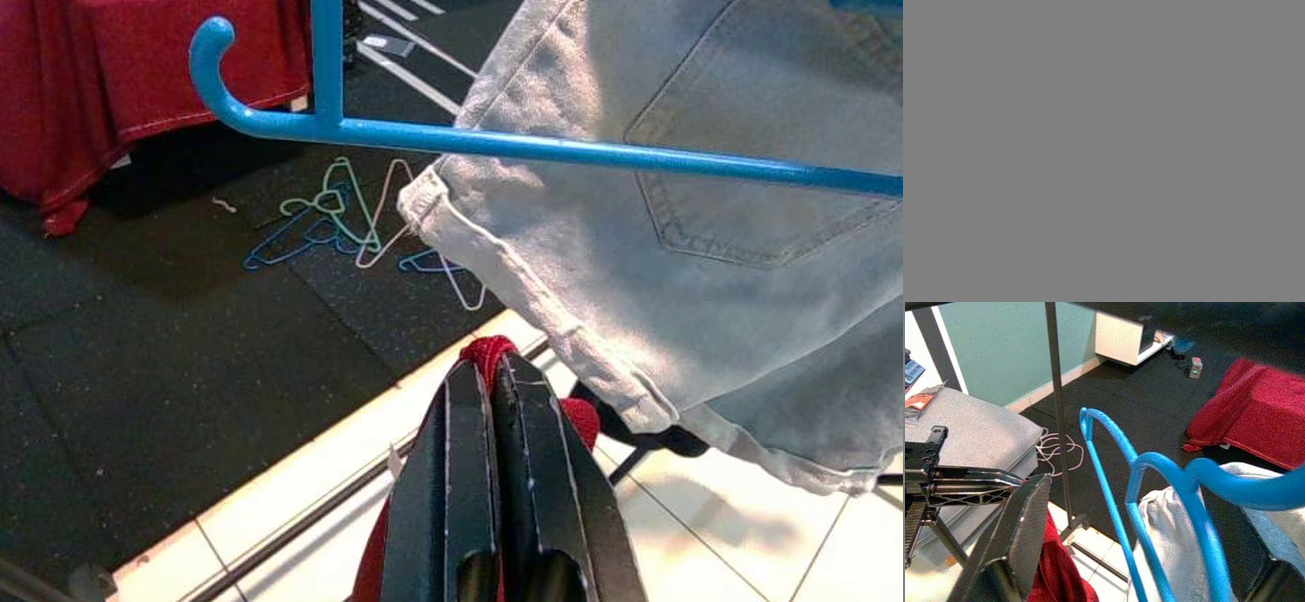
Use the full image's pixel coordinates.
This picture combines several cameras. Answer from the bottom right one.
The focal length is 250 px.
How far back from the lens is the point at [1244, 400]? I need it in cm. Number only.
107.4
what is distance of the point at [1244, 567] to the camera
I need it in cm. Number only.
7.1
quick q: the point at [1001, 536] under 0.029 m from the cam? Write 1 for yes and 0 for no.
0
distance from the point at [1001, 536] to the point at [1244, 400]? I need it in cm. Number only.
121.0
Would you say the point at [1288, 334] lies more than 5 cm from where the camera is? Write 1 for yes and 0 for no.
1
